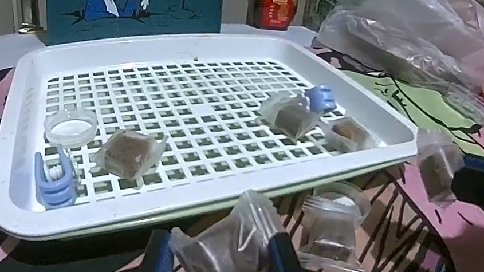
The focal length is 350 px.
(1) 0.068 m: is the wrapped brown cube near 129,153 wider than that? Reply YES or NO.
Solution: NO
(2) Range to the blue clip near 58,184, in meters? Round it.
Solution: Roughly 0.18 m.
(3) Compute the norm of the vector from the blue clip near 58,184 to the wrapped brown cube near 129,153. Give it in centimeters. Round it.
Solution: approx 5 cm
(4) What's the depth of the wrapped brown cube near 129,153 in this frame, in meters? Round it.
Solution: I'd say 0.21 m.
